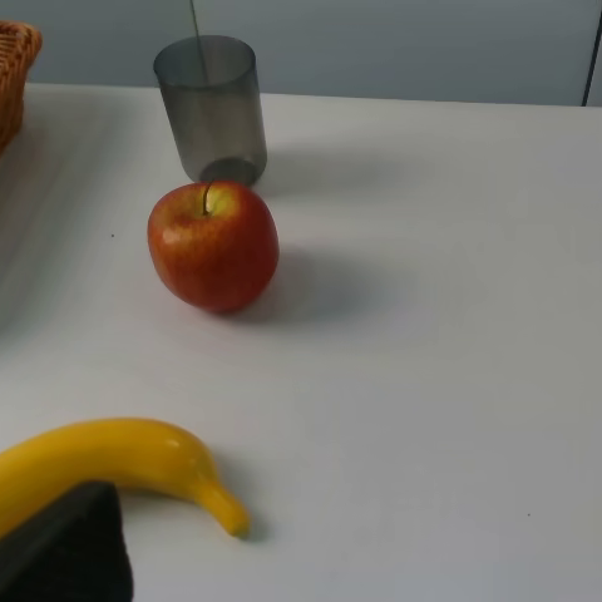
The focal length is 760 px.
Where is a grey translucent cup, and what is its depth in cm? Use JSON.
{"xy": [212, 105], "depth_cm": 52.0}
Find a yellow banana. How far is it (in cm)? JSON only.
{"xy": [107, 469], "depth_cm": 38.6}
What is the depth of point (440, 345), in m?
0.479
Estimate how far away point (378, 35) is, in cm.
72.8
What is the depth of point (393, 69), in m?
0.752
